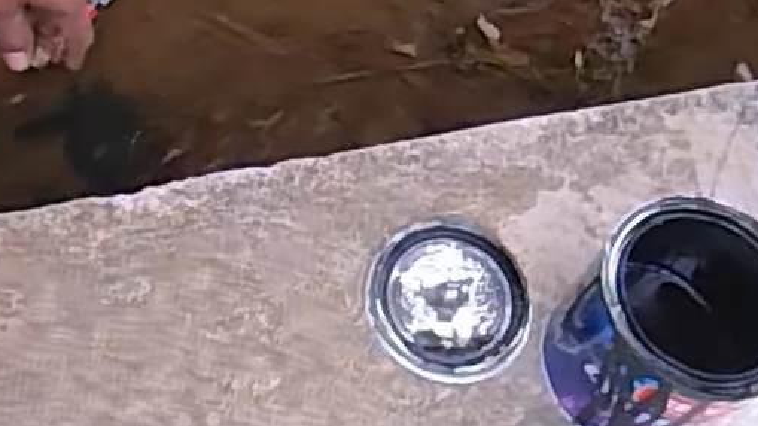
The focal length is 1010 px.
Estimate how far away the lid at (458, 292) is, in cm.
63.3
